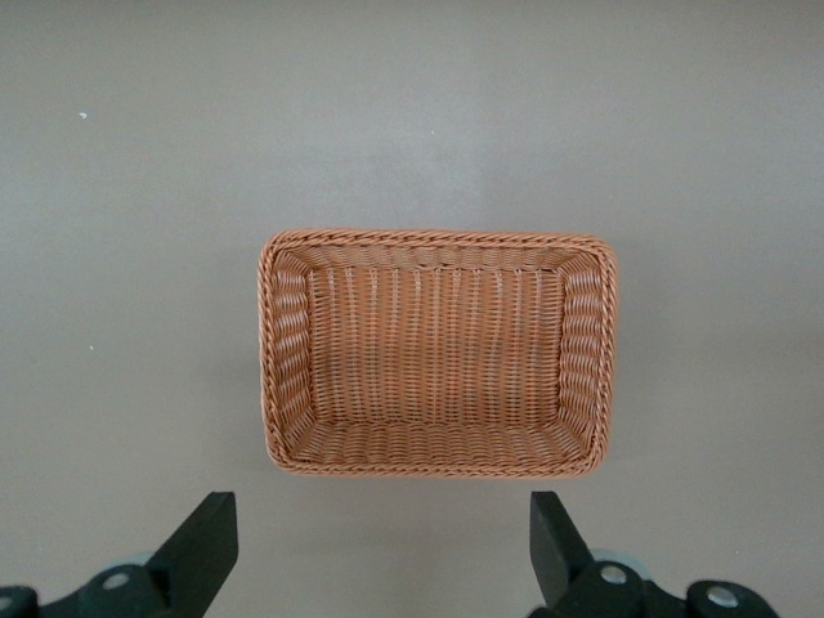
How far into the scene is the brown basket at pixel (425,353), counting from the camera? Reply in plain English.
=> Roughly 54.3 centimetres from the viewpoint.
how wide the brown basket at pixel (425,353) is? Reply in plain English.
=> About 23.9 centimetres.
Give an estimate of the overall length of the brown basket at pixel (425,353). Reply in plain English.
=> I make the brown basket at pixel (425,353) about 34.2 centimetres.
